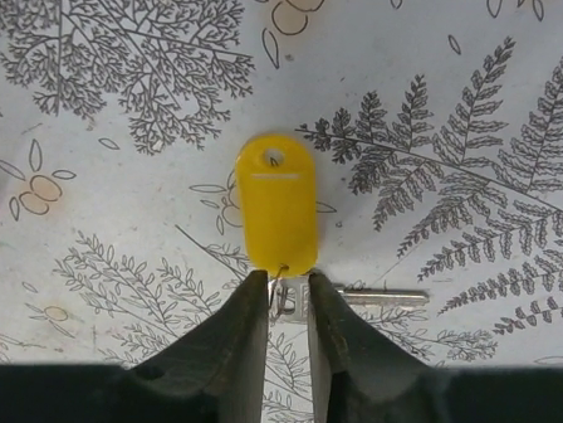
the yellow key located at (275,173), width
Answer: 2.1 centimeters.
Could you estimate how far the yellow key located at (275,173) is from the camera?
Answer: 13.5 centimeters.
